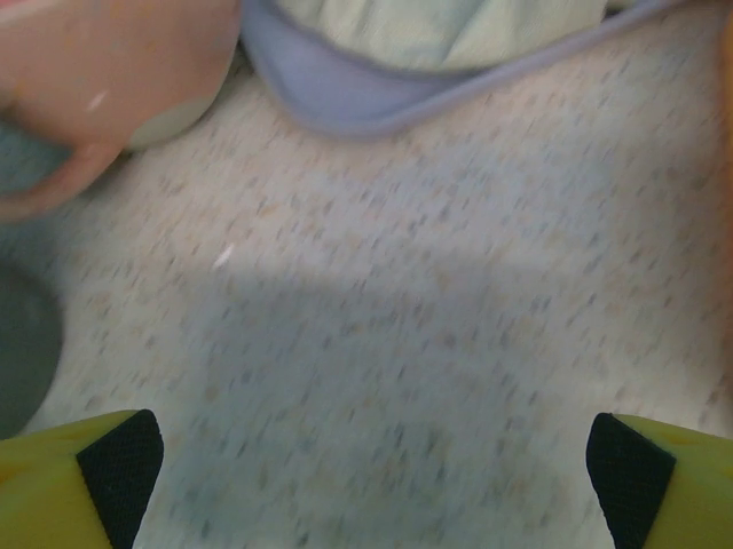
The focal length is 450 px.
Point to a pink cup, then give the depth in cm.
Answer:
(80, 93), 13.3 cm

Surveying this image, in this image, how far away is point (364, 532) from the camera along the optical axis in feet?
0.411

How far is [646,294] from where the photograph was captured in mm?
147

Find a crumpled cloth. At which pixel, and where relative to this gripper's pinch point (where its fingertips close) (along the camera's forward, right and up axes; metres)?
(447, 47), offset (0.075, 0.029, 0.120)

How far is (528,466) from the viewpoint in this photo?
0.424 feet

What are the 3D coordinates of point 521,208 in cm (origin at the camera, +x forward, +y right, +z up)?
(16.2, 5.7, 2.4)

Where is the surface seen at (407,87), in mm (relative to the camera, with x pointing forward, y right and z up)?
(179, 16, 75)

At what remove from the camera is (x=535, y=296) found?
149 mm

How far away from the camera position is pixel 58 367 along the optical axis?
0.150 meters

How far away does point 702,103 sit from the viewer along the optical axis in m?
0.175

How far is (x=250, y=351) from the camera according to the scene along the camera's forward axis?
0.148 m

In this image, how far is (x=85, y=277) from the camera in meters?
0.162

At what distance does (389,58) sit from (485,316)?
106 mm

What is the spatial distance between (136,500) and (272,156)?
130 millimetres

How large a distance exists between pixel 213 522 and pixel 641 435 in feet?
0.377

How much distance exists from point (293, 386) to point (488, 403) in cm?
6.1

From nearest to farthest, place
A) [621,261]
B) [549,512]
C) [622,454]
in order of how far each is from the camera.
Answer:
1. [622,454]
2. [549,512]
3. [621,261]

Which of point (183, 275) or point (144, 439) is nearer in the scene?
point (144, 439)

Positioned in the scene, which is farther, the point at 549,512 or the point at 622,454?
the point at 549,512
